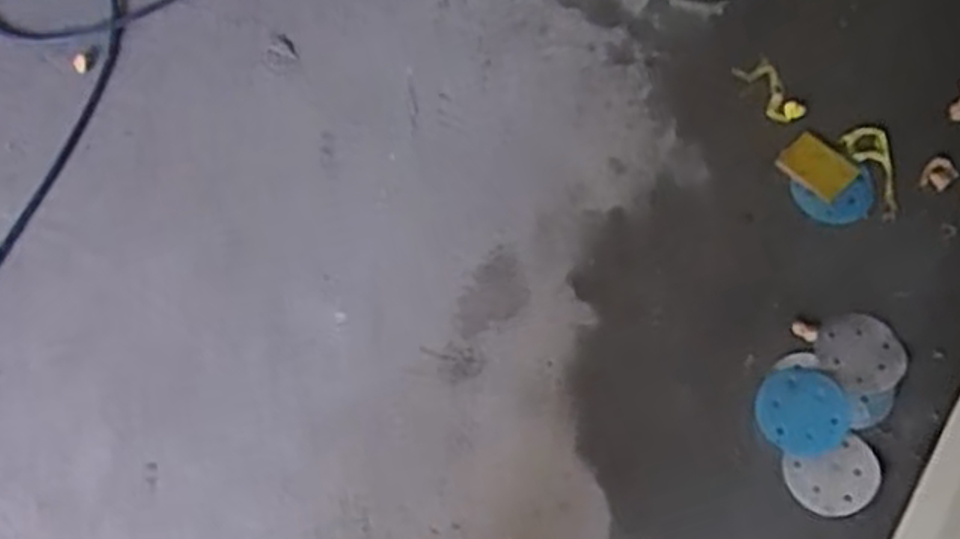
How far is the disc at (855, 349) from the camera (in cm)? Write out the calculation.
Edges: (815, 354), (908, 354)
Real size ~ 13.3 cm
Apparent size = 908 - 815 = 93 px
Focal length ~ 990 px
Distance = focal length * real size / apparent size = 990 * 13.3 / 93 = 141.6 cm
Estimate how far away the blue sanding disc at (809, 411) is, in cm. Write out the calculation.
Edges: (753, 411), (853, 411)
Real size ~ 13.9 cm
Apparent size = 853 - 753 = 100 px
Distance = focal length * real size / apparent size = 990 * 13.9 / 100 = 137.6 cm
